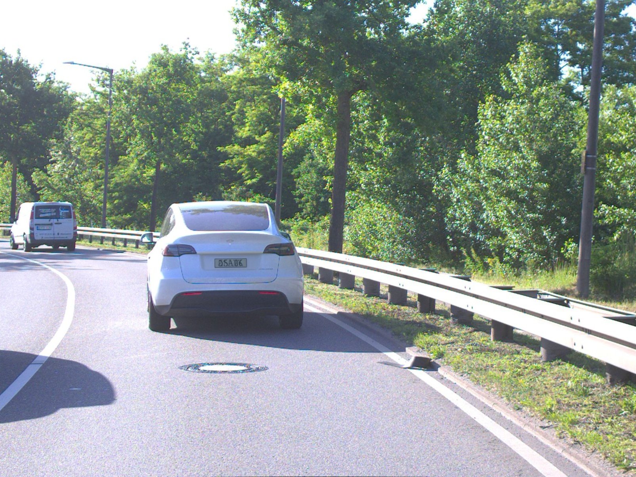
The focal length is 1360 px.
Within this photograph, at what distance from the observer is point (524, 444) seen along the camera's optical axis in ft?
28.8

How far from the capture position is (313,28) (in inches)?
987

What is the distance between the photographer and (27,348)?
14890 millimetres

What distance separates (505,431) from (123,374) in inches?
176

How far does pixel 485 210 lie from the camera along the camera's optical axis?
35.0 m

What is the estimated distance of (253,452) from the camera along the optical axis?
334 inches

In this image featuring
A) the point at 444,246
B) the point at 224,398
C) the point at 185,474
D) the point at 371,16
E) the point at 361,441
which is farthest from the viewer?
the point at 444,246

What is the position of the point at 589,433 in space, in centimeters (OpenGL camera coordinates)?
(171, -122, -859)

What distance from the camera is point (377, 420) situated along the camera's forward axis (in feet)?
32.0

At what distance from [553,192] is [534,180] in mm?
1237

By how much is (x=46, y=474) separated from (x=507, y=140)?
2745cm

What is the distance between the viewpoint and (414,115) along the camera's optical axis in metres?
26.9

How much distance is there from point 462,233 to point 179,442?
28897 millimetres

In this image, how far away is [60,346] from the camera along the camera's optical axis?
49.7 feet

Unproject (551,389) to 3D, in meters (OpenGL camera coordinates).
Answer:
(1.80, -1.16, -10.50)

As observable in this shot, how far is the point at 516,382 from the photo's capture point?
10.9m

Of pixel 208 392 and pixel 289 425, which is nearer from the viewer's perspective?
pixel 289 425

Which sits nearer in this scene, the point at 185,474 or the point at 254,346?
the point at 185,474

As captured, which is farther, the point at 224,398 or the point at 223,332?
the point at 223,332

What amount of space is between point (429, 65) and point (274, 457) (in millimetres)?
18987

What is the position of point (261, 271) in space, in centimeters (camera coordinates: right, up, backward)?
(-66, -38, -1584)

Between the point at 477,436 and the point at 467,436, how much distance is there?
2.6 inches

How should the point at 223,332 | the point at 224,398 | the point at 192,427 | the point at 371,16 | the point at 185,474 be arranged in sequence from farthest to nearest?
the point at 371,16
the point at 223,332
the point at 224,398
the point at 192,427
the point at 185,474
